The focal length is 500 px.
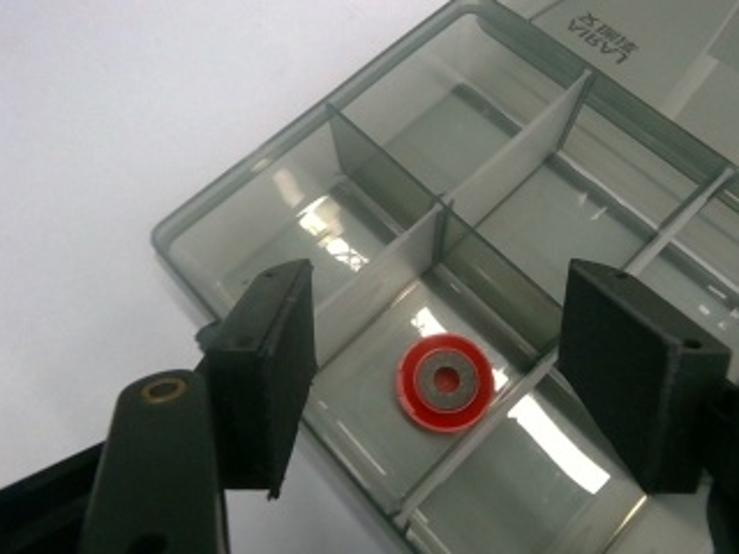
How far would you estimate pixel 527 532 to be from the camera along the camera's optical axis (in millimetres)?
142

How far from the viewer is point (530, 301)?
5.30 inches

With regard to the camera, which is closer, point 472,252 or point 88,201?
point 472,252

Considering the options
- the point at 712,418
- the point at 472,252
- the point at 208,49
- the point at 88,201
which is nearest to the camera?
the point at 712,418

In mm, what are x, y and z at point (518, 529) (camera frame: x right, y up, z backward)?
(43, -73, -142)

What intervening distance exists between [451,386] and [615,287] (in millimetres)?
78

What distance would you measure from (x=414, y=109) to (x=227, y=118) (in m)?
0.074

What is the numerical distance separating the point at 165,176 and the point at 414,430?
13.1cm

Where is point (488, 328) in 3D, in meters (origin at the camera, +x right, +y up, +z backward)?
(0.039, -0.017, -0.161)

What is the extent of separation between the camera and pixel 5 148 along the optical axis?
0.665 ft

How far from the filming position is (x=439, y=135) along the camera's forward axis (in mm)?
190

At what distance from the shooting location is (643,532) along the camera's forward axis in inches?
5.46

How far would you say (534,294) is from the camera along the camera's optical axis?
0.127 meters

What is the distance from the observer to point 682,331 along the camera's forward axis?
0.069 metres

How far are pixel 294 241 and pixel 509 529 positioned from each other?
114 mm

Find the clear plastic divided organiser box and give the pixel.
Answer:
(248,231)

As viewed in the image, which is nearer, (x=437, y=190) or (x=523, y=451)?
(x=523, y=451)

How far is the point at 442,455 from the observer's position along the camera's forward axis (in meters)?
0.150
